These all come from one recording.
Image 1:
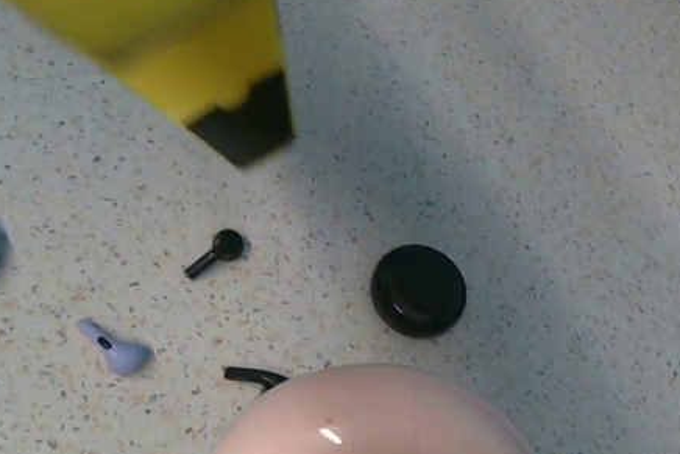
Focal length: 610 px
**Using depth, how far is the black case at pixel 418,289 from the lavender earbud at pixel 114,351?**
5.6 inches

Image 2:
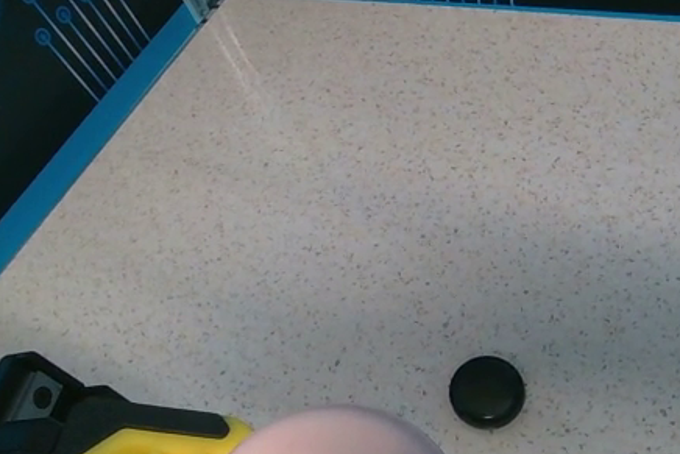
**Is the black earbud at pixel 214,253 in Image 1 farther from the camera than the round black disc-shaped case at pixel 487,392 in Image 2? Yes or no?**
no

